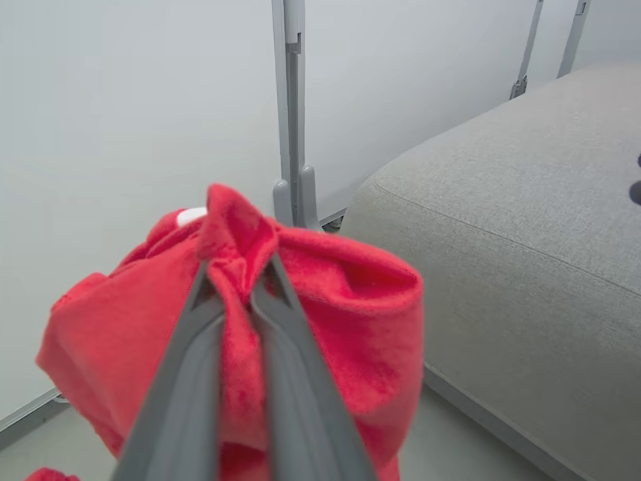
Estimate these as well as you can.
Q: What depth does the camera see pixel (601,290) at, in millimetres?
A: 386 millimetres
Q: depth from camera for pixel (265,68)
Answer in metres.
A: 0.616 metres
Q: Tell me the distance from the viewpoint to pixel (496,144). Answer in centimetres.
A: 57.8 centimetres
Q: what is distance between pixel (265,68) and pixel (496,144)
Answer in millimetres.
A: 369 millimetres
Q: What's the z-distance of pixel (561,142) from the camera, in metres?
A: 0.558 metres
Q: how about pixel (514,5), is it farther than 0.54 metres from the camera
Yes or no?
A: yes
